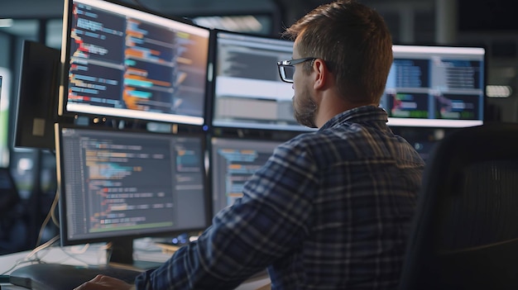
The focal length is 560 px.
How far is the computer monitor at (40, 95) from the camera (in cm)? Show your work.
Opposite edges: (42, 43), (33, 148)
Physical span ≈ 29.8 cm
Apparent span = √((42 − 33)² + (148 − 43)²) = 105 px
Distance = focal length × physical span ÷ apparent span = 560 × 29.8 ÷ 105 = 158.9 cm
